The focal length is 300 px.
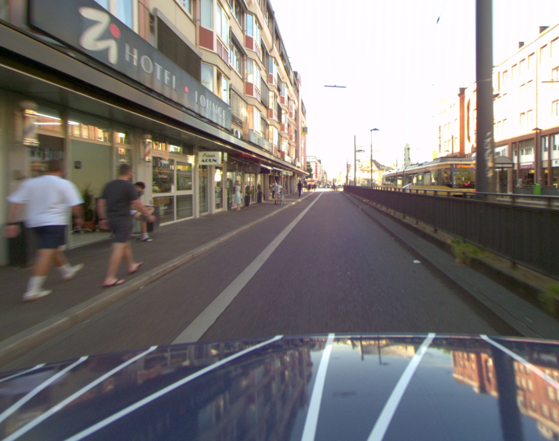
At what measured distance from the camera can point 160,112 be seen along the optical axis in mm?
7781

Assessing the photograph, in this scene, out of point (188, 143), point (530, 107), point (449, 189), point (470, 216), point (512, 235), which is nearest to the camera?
point (512, 235)

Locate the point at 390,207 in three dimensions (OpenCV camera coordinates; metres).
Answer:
(4.35, -0.47, 11.03)

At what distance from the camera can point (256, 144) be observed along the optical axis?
56.4 feet

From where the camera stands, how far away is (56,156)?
673 centimetres

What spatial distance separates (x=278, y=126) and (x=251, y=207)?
11396 millimetres

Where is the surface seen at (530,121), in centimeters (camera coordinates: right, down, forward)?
(2792, -1079, 2767)

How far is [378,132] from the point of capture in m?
16.8

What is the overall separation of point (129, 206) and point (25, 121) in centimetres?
269

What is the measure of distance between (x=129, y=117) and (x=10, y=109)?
186cm

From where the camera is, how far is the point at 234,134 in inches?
557

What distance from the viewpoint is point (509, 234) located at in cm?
338

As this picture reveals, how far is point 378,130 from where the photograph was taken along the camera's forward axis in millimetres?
16679

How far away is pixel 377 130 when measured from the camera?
1664 cm

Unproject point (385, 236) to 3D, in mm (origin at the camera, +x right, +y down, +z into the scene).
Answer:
(3213, 497, 8601)

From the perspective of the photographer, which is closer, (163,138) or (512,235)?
(512,235)

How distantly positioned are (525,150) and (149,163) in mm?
38728

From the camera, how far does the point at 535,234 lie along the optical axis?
2.90m

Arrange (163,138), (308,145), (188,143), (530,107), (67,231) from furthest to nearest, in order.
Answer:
(308,145), (530,107), (188,143), (163,138), (67,231)

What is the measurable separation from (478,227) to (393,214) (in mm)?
7073

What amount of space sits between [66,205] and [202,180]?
9.86m

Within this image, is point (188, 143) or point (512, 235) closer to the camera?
point (512, 235)

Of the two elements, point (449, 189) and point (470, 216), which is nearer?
point (470, 216)
